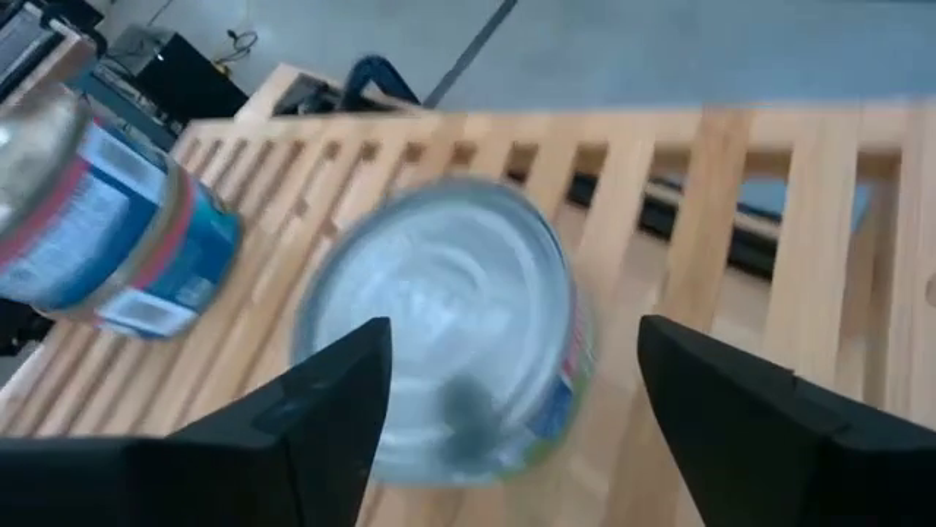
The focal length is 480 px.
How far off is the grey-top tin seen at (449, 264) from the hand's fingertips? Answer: 37 millimeters
